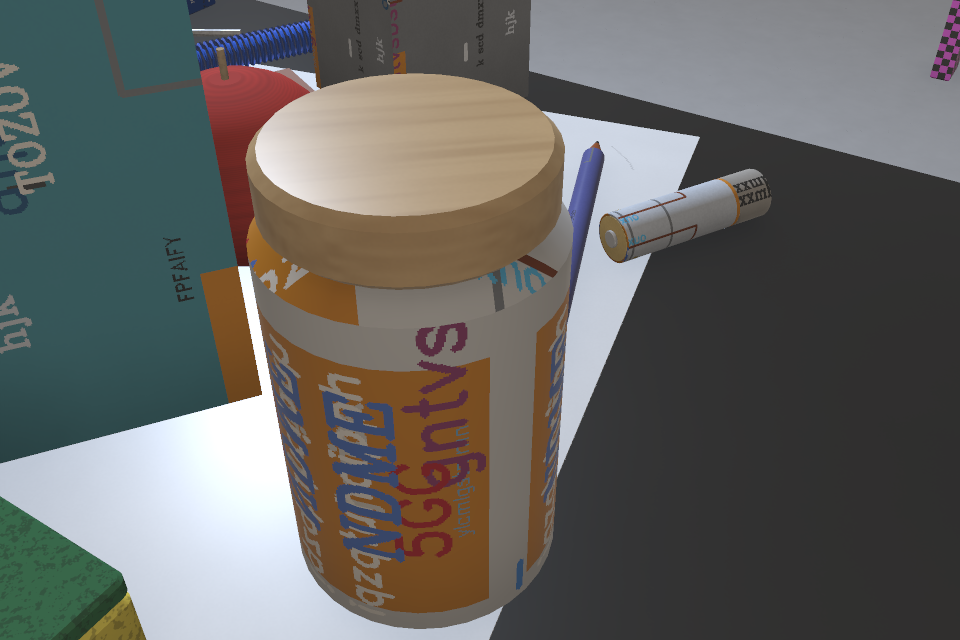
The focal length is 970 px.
Please report the distance between the lens and the battery at (684,215). Answer in cm. Digits only.
34.4
Please tell me the depth of point (934,27) as seen from the camera. Answer in cm. Digits only.
261.9
Roughly how much farther back than the jar at (415,337) is point (783,204) (cm)? Digits only.
21.0
Depth to point (182,167), please. Answer in cm. Digits only.
24.1
